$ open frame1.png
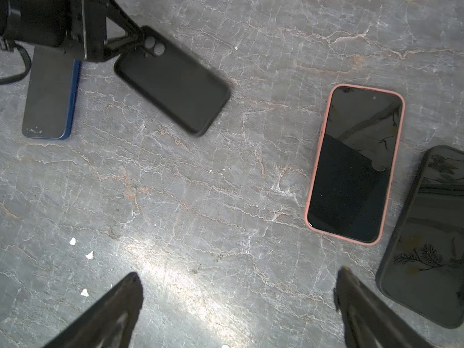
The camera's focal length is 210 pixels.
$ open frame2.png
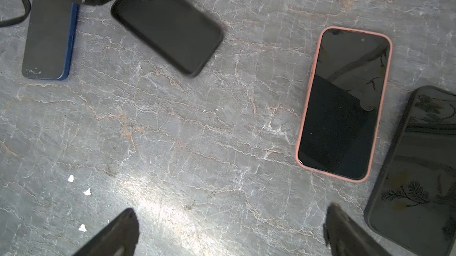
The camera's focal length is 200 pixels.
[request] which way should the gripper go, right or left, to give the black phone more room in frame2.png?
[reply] right
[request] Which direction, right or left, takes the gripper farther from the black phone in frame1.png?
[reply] right
